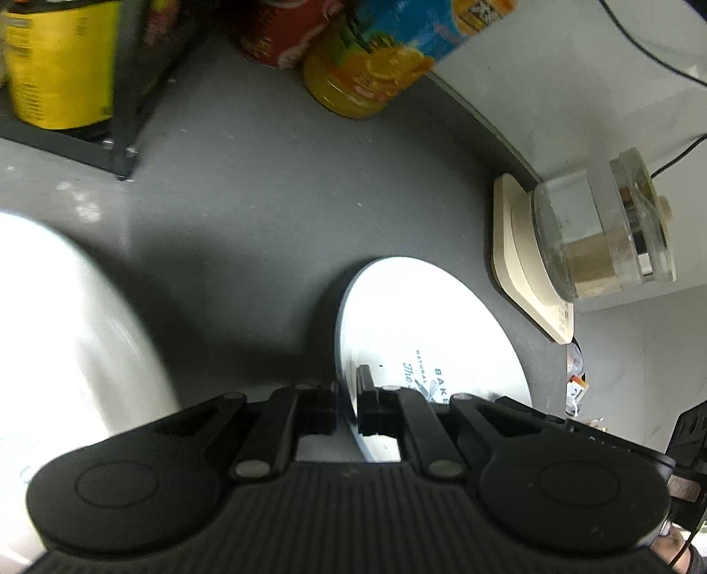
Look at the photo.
Operator: How far away from the viewer does point (x=251, y=299) sit?
1. 4.9cm
2. 9.3cm
3. 17.9cm
Robot: 3
Operator: closer to camera: point (x=499, y=114) or point (x=299, y=83)?
1. point (x=299, y=83)
2. point (x=499, y=114)
Robot: 1
Operator: Taking 200cm as the threshold, is point (x=595, y=327) beyond it from the camera?
1. Yes
2. No
Robot: 2
Operator: distance camera point (x=109, y=388)
1. 11.1cm
2. 16.8cm
Robot: 1
Operator: need distance point (x=499, y=114) to point (x=417, y=345)
1. 14.3cm
2. 29.0cm
Robot: 2
